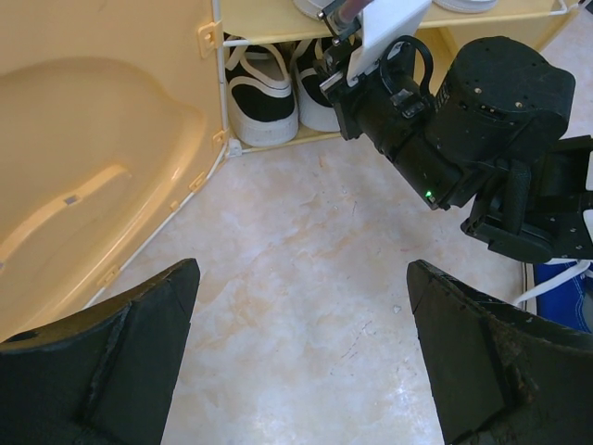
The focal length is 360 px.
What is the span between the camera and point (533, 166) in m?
0.250

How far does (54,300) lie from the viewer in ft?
0.911

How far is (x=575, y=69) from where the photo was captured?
1.832 feet

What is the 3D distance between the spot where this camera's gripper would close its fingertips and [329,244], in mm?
252

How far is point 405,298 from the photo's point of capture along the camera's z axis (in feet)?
1.287

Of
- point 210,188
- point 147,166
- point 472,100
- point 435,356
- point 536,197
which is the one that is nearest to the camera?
point 435,356

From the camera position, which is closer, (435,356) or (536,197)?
(435,356)

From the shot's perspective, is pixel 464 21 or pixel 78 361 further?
pixel 464 21

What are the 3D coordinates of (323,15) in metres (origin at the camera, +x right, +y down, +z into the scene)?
(0.014, -0.132, 0.227)

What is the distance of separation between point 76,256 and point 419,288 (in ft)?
0.847

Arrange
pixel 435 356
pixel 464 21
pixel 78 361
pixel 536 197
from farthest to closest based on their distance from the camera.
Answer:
pixel 464 21, pixel 536 197, pixel 435 356, pixel 78 361

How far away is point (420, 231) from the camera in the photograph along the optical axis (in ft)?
1.385

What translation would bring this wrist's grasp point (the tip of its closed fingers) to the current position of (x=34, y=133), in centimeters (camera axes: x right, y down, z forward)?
(-13.8, -6.5, 3.4)

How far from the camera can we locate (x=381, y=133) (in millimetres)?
284

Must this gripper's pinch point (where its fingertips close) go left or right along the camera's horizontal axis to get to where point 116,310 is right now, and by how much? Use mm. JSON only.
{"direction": "left", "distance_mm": 49}

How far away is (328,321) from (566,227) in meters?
0.223

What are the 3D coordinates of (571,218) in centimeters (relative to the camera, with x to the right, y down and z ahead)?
(17.4, -0.3, 23.0)

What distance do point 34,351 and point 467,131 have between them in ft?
0.732

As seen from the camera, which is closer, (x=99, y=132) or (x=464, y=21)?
(x=99, y=132)

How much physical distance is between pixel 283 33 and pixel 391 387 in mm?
338

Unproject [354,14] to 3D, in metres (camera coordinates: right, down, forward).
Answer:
(0.032, -0.126, 0.217)

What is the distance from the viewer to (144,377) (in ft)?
0.328

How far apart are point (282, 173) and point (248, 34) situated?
17.1cm

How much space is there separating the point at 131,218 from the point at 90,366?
0.258 m

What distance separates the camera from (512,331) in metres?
0.076

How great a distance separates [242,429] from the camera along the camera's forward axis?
32.7 centimetres

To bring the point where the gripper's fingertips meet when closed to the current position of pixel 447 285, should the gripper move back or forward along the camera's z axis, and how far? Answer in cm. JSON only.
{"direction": "back", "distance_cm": 3.7}
